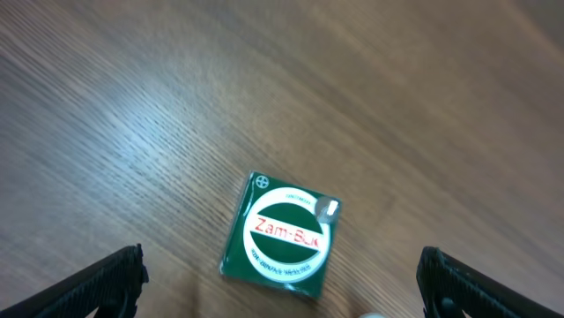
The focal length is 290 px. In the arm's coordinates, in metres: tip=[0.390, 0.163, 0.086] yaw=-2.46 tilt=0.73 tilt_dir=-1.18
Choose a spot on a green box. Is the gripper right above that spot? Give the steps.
Green box: at (286, 216)
Going straight down, the gripper lands at: (248, 247)
Gap right in the image ~ 0.023 m
Gap up in the image ~ 0.017 m
Image right, in the arm's axes = (cos(yaw), sin(yaw)) = (cos(-2.46), sin(-2.46)) = (-0.777, -0.630)
Image up, in the arm's axes = (-sin(yaw), cos(yaw)) = (0.630, -0.777)
Move = gap right * image right + gap up * image up = 0.023 * (-0.777, -0.630) + 0.017 * (0.630, -0.777) = (-0.007, -0.028) m
Goal = tip + move = (0.390, 0.163) + (-0.007, -0.028) = (0.383, 0.135) m
Length of the move = sqrt((-0.007)**2 + (-0.028)**2) = 0.029 m
Lined up (within 0.02 m)? 0.029 >= 0.02, so no
